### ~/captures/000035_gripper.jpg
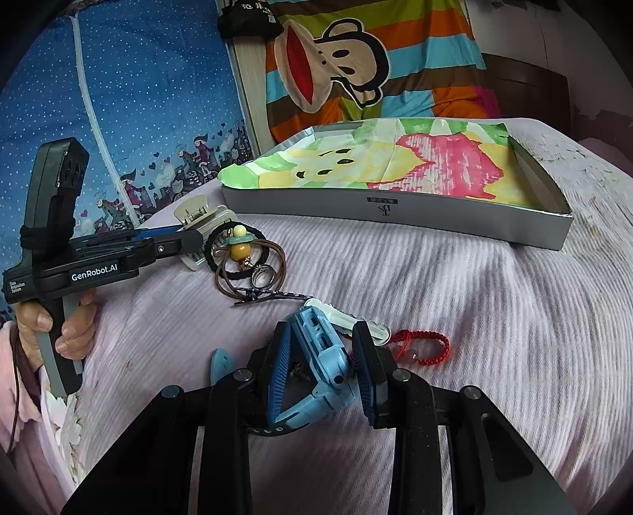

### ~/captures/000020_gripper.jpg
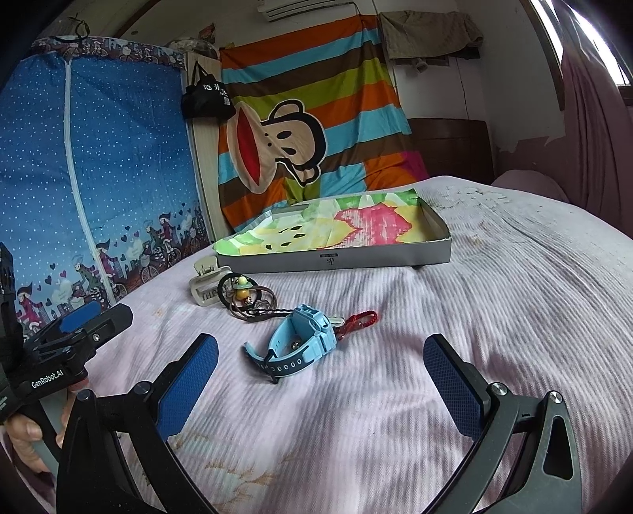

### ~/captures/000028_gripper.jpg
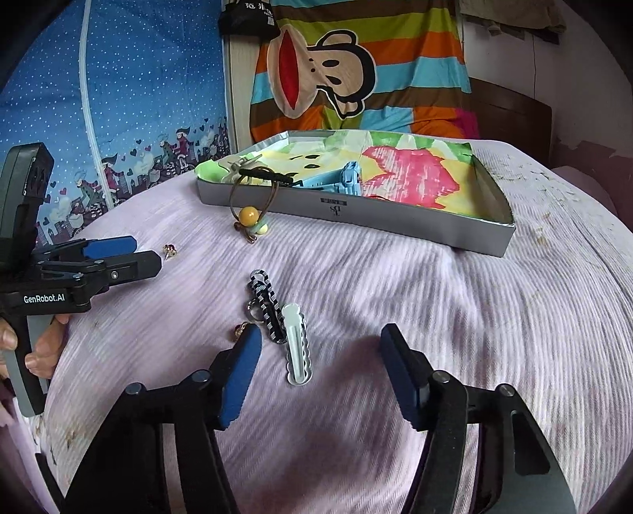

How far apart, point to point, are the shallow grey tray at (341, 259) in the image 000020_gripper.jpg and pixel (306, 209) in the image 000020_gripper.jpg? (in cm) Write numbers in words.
twenty-seven centimetres

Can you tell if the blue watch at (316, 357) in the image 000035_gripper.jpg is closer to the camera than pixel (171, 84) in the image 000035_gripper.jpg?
yep

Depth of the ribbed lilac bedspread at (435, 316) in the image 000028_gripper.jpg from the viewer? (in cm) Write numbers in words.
thirteen centimetres

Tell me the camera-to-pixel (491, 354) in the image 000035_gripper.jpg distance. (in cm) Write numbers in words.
nine centimetres

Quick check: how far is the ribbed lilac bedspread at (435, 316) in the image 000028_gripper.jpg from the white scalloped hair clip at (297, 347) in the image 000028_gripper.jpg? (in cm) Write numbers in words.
eight centimetres

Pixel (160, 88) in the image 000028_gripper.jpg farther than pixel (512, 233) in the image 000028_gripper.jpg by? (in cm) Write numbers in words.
forty-seven centimetres

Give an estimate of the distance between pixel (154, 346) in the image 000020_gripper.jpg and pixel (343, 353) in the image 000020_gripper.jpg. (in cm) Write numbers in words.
twenty-one centimetres

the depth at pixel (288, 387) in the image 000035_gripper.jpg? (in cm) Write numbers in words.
eleven centimetres

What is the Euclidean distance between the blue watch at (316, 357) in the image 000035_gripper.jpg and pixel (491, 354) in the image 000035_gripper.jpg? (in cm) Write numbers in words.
nine centimetres

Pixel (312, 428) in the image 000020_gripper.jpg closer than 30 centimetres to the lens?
yep

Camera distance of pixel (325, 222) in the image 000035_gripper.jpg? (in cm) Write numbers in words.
twenty-one centimetres

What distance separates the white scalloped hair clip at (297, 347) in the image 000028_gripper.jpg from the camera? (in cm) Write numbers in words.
thirteen centimetres

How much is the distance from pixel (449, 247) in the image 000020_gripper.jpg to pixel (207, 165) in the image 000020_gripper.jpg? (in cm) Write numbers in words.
one hundred fifty-one centimetres

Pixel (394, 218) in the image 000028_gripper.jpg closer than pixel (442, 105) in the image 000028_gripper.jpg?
yep

